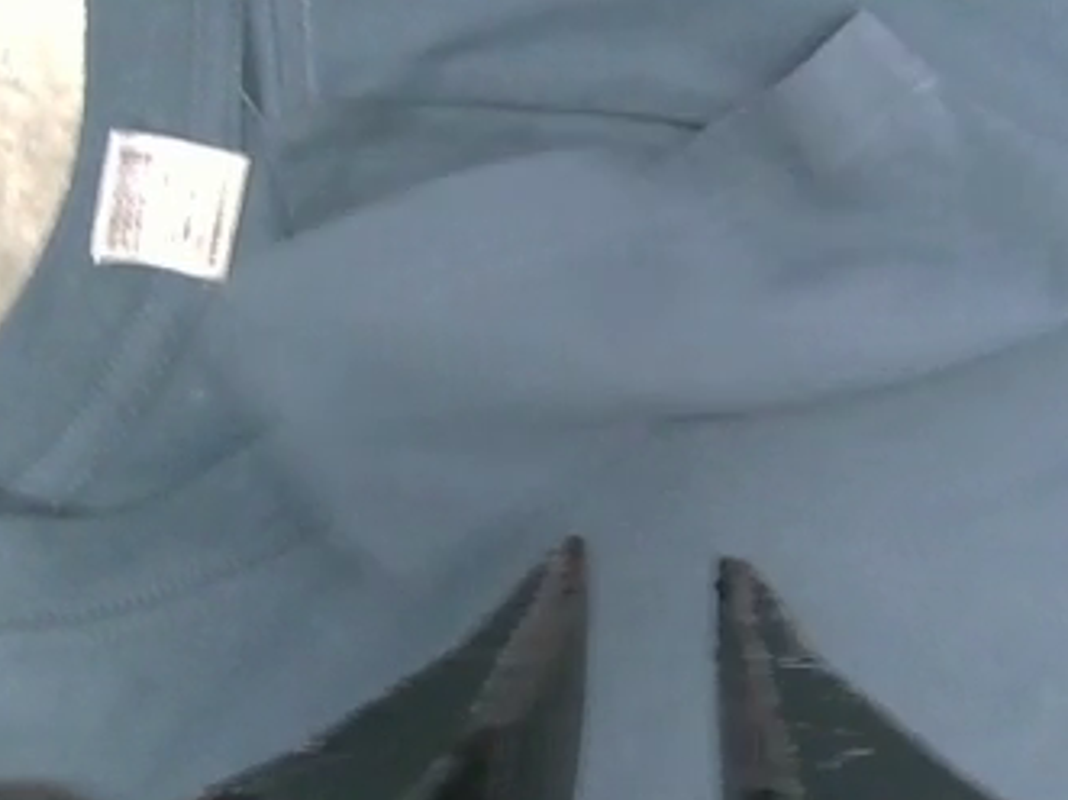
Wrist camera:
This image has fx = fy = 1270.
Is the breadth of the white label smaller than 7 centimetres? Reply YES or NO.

YES

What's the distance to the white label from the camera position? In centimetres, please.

26.0 centimetres

